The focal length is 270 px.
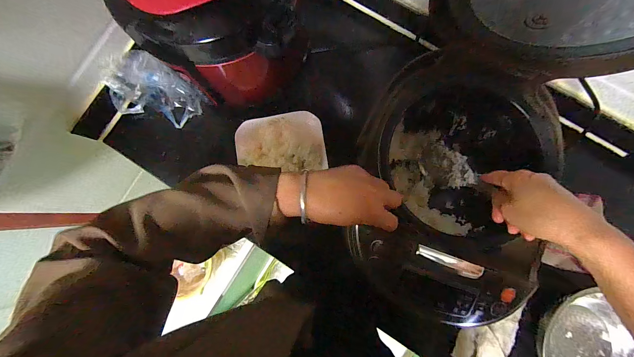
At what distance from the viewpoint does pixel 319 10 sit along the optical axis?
626 millimetres

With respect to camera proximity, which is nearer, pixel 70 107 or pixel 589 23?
pixel 589 23

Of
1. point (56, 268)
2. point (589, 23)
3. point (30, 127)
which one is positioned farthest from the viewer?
point (30, 127)

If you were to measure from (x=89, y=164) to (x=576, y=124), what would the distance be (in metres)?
1.051

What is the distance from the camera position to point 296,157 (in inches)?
20.63

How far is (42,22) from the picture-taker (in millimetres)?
436

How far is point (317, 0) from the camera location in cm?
61.2

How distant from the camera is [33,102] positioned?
1.466 ft

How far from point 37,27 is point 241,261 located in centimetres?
53.1

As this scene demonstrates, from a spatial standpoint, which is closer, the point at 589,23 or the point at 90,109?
the point at 589,23

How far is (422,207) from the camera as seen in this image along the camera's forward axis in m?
0.456

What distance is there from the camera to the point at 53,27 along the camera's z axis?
44.9 centimetres

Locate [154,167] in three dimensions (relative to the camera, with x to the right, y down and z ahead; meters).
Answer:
(-0.369, -0.025, 0.609)

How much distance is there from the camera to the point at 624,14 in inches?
10.29

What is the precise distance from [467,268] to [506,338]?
0.310m

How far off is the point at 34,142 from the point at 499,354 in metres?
0.895

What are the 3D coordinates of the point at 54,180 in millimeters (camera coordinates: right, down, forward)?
(-505, 4, 518)

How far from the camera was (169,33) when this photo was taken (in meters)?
0.395

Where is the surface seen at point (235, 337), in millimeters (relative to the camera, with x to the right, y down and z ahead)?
(-87, 169, 287)

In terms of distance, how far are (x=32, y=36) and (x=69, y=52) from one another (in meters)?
0.052

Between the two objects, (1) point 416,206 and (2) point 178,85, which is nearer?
(1) point 416,206

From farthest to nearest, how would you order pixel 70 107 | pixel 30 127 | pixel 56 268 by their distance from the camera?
pixel 70 107, pixel 30 127, pixel 56 268

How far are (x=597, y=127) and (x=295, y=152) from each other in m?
0.631
